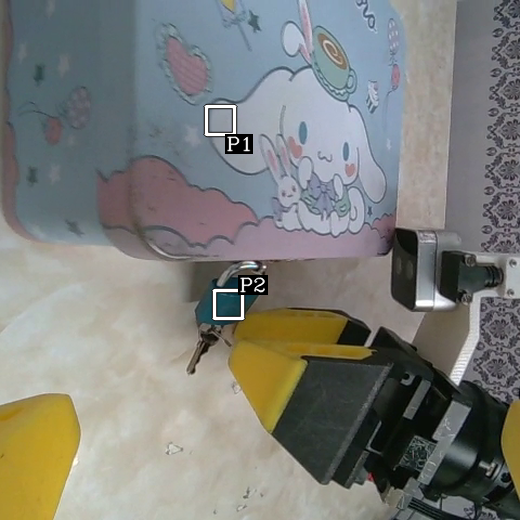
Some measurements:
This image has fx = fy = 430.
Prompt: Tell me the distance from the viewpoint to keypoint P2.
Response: 0.203 m

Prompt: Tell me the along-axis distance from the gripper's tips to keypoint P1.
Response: 0.060 m

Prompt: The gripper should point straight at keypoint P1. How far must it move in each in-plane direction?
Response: left: 0.021 m, up: 0.055 m

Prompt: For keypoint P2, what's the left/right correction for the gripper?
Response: left: 0.030 m

